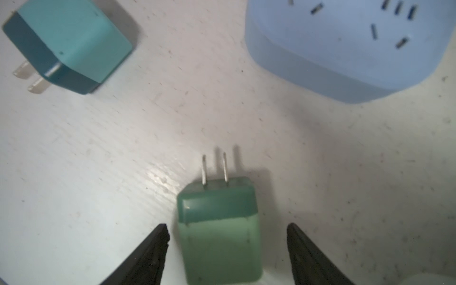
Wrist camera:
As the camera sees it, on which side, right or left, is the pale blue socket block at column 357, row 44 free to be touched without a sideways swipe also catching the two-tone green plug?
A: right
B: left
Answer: A
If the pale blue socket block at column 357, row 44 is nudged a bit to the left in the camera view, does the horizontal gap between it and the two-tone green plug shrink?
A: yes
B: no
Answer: A
